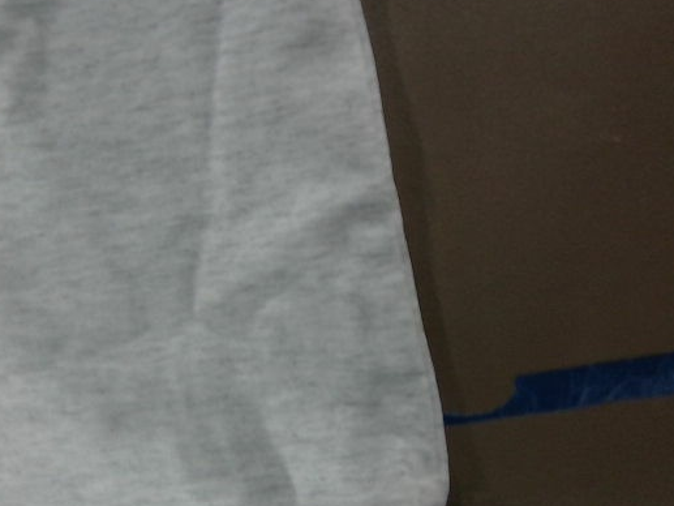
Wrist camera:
Prompt: The surface at <29, 84> — depth? No need to be exact. Tell me briefly.
Response: Somewhere near 6 inches.

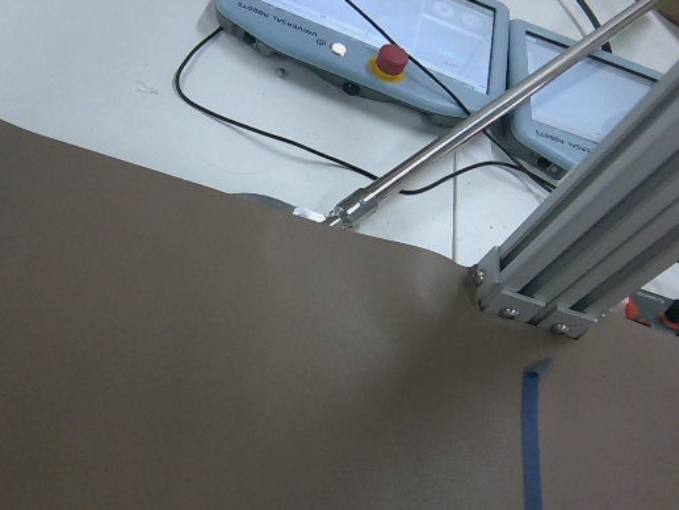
Prompt: The surface at <392, 469> — depth? No need to be exact. Tell me briefly.
Response: Somewhere near 11 inches.

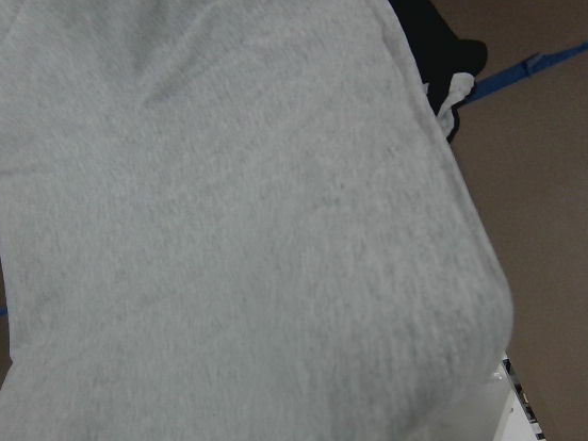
Prompt: The surface at <441, 72> — depth? No need to be exact. Tell me briefly.
Response: Somewhere near 12 inches.

